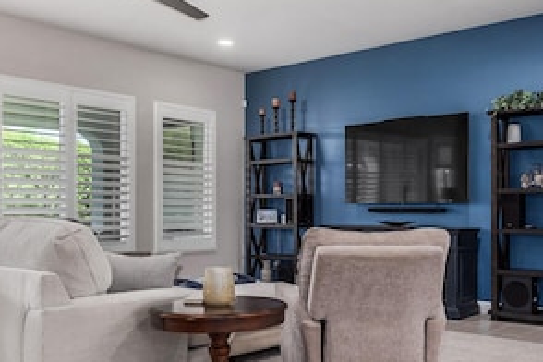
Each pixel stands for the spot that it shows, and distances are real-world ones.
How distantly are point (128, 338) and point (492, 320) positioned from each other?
3.79 metres

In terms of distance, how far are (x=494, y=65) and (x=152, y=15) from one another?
333cm

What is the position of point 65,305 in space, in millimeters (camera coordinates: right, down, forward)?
(-867, 537, 2760)

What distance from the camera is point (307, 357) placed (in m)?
2.84

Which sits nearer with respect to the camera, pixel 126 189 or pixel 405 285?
pixel 405 285

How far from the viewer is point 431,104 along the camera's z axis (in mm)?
6578

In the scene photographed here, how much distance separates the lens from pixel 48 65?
21.4 feet

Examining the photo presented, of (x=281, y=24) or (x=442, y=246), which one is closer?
(x=442, y=246)

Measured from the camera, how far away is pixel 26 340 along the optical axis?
275 cm

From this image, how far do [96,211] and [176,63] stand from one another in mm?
2039

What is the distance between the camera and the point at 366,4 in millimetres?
5631

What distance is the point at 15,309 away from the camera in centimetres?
284

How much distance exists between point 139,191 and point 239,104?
1.95 metres

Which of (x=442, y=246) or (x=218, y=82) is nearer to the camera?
(x=442, y=246)

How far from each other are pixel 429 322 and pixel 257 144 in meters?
5.49

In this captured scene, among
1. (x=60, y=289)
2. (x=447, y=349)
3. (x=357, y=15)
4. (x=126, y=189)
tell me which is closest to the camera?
(x=60, y=289)

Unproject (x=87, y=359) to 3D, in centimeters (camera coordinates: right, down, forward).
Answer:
(-79, 78, 279)

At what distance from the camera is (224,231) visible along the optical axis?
800 cm

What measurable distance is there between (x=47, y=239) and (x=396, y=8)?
3958mm

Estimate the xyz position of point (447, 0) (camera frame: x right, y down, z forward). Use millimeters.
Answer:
(1568, -1586, 5459)

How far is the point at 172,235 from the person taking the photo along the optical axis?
744cm

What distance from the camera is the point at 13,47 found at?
20.6 ft

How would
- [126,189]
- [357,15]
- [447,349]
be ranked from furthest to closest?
1. [126,189]
2. [357,15]
3. [447,349]
